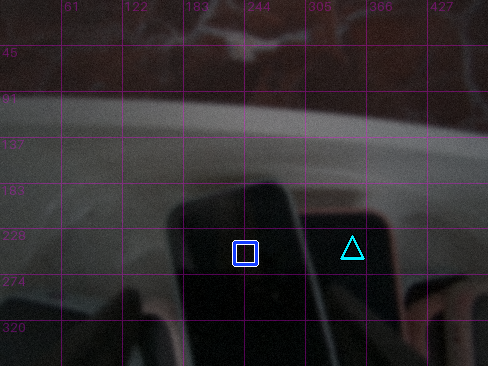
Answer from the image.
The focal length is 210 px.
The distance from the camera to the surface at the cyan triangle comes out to 117mm.
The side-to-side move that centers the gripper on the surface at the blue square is 7mm to the right.
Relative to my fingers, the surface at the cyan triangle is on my right.
